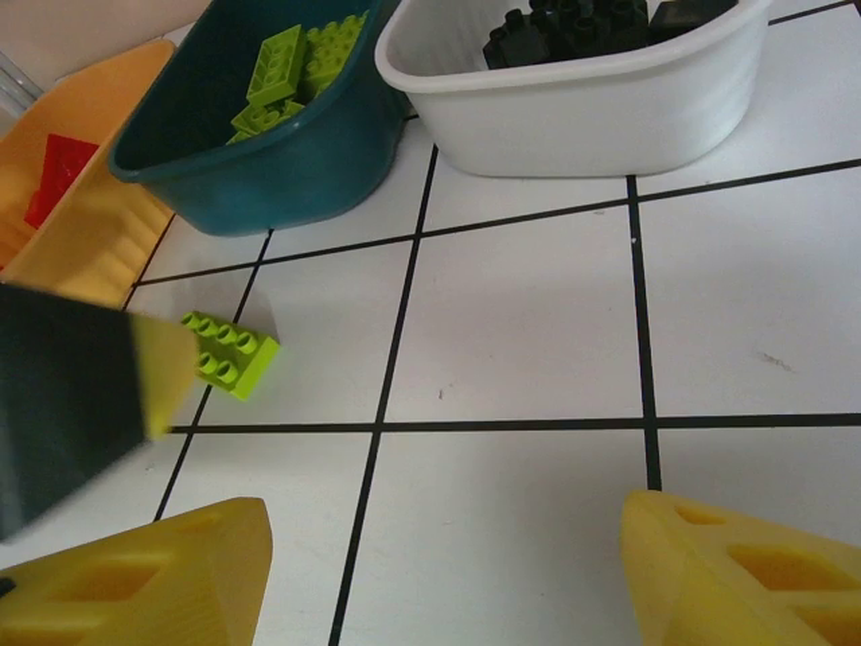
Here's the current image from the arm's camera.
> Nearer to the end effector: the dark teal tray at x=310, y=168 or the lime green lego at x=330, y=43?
dark teal tray
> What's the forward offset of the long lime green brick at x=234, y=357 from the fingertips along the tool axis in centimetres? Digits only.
14.7
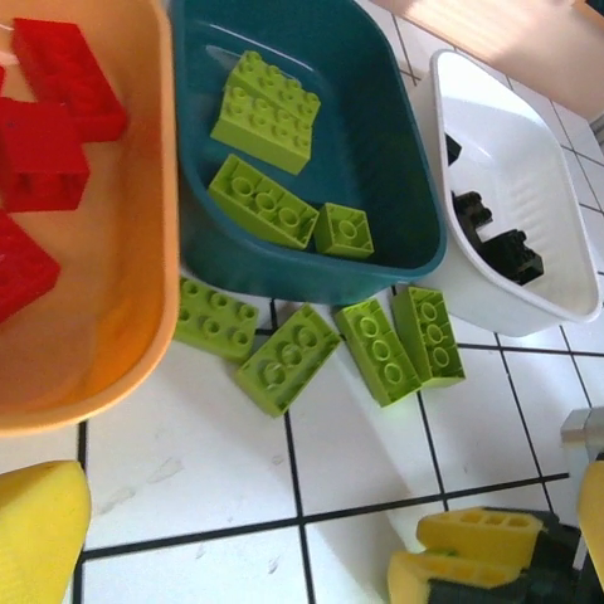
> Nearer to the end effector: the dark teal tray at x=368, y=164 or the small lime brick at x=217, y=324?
small lime brick
